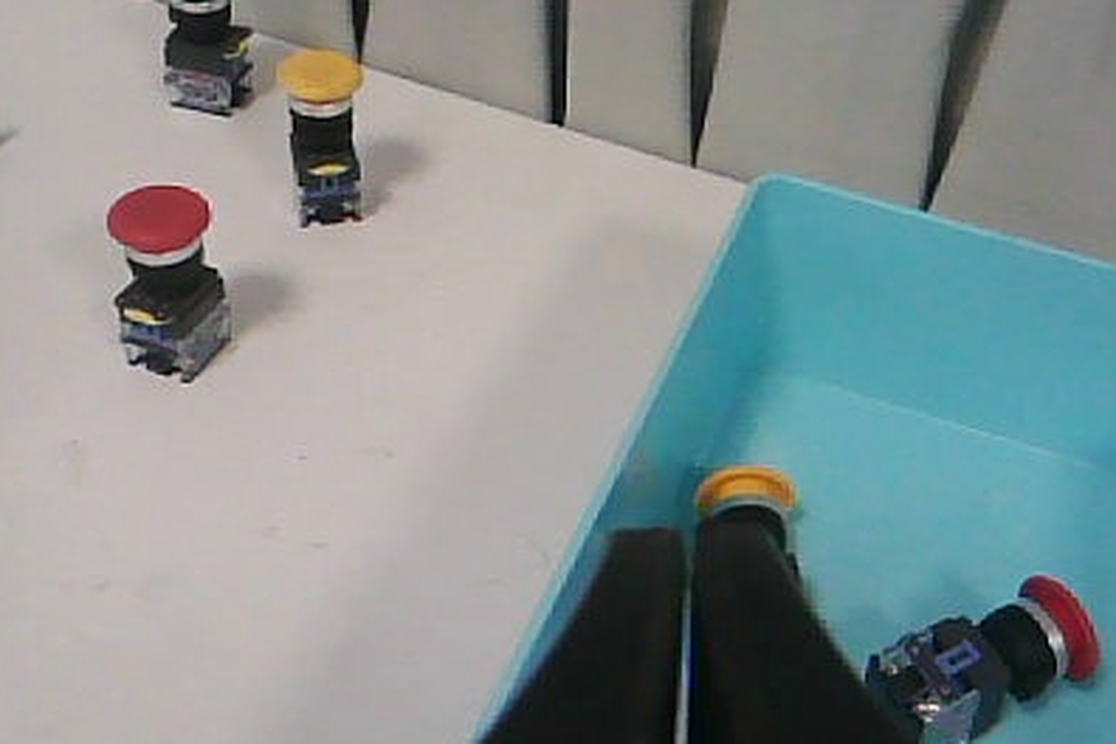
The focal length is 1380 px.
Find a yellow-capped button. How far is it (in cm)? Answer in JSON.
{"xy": [317, 74], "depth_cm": 63.7}
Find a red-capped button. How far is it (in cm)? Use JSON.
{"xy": [156, 221], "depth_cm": 55.0}
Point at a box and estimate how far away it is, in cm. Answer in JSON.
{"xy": [993, 410], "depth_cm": 61.3}
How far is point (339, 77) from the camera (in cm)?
63.6
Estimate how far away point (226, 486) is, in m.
0.55
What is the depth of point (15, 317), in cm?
60.4
